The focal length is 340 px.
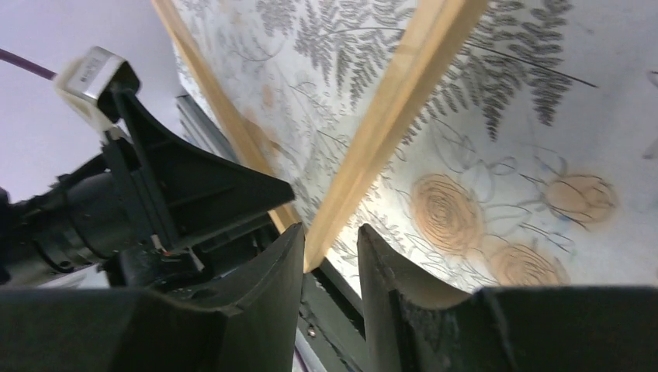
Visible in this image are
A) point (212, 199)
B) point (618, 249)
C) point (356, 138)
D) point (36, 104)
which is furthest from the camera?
point (36, 104)

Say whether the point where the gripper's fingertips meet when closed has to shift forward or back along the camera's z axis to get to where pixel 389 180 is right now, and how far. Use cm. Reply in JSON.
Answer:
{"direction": "forward", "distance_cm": 2.7}

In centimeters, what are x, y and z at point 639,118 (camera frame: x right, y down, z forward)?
(8.0, -1.9, 8.6)

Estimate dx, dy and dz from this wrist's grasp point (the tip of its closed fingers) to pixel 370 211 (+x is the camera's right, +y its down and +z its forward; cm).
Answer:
(2.4, -0.6, 5.1)

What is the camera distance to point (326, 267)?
28.3 cm

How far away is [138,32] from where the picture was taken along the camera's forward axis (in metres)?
0.476

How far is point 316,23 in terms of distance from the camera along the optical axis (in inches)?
7.28

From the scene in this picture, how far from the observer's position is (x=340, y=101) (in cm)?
19.0

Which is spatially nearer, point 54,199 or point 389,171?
point 389,171

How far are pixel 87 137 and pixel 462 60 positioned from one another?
585 mm

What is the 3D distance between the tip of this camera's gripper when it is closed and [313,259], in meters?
0.126

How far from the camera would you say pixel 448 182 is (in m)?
0.145

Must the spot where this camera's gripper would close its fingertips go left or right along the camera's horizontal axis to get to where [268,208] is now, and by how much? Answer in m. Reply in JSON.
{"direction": "left", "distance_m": 0.041}

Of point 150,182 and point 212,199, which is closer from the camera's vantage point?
point 150,182

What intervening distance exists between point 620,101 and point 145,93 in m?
0.599

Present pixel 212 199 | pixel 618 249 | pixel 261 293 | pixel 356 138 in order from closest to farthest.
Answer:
pixel 261 293 → pixel 618 249 → pixel 356 138 → pixel 212 199

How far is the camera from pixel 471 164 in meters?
0.133

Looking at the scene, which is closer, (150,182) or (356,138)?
(356,138)

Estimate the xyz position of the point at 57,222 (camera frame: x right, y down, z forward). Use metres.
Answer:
(-0.173, 0.021, 0.209)

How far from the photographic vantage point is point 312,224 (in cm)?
25.1

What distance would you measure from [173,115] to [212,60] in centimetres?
28.6

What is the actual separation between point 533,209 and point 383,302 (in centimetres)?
7.7

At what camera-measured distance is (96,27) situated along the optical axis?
0.445m

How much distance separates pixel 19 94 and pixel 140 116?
394 mm

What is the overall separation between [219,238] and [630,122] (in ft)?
0.917

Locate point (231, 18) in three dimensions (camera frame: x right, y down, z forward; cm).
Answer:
(-8.3, -14.2, 27.4)

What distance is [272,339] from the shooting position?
0.240ft
